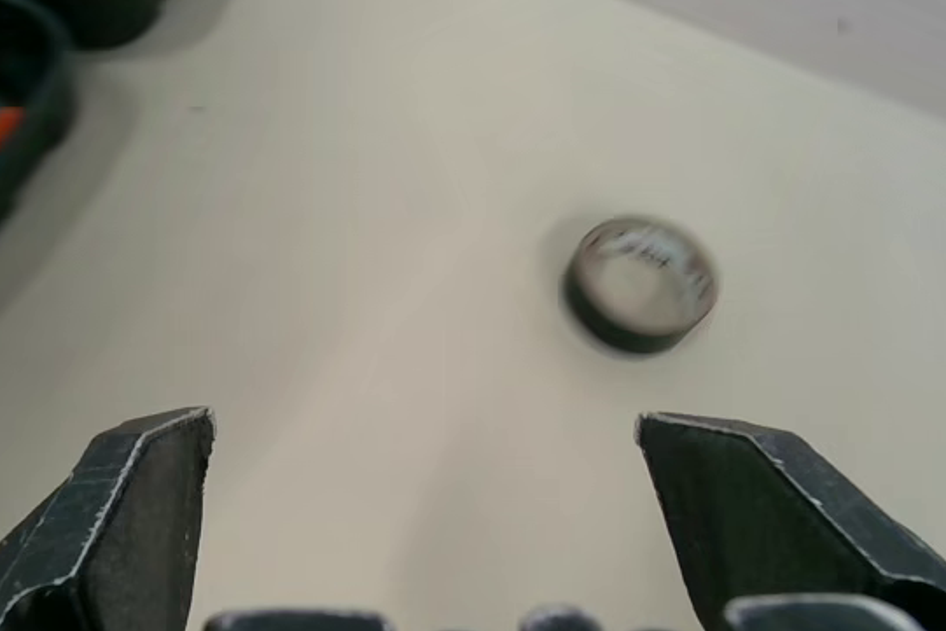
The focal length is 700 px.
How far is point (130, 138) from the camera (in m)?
0.265
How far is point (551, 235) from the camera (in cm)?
27.5
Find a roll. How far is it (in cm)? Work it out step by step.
Position in the image: (642, 284)
Edges: (589, 232), (688, 331)
Size in the image = √((688 - 589)² + (331 - 232)²) = 140 px
True size ≈ 5.1 cm
Depth = focal length × true size / size in the image = 700 × 5.1 / 140 = 25.5 cm
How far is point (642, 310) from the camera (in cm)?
25.3
